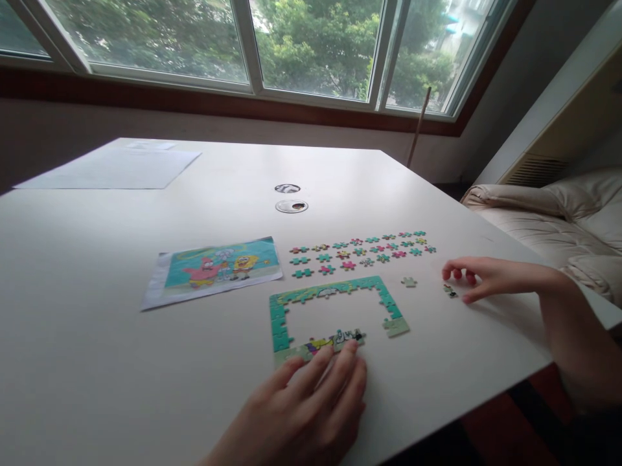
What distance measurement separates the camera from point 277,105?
4.204 feet

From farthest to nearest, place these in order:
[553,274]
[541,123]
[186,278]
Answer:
[541,123]
[186,278]
[553,274]

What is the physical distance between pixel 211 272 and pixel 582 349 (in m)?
0.460

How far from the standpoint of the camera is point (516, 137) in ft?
3.481

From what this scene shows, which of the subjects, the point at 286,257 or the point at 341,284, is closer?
the point at 341,284

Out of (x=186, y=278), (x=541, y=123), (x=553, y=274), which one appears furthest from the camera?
(x=541, y=123)

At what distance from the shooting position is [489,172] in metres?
1.332

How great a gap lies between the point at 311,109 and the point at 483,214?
143.5cm

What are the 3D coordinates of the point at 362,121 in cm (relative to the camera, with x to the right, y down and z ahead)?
(34.7, -101.6, 129.5)

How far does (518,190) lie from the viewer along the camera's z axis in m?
1.035

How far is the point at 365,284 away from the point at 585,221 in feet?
6.272

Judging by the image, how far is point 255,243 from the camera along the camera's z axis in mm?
369

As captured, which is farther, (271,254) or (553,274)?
(271,254)

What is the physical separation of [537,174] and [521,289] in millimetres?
1903

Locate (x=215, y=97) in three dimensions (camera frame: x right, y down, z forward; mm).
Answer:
(-507, -1017, 1294)

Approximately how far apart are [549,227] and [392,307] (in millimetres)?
1564

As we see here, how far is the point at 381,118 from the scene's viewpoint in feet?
4.221

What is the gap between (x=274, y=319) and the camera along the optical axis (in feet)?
0.846

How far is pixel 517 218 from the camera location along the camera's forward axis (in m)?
0.996

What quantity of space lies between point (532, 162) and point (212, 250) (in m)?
2.050

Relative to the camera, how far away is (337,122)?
4.368 feet

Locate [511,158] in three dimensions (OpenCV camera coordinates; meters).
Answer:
(1.493, -0.759, 1.137)

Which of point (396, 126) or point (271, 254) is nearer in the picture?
point (271, 254)
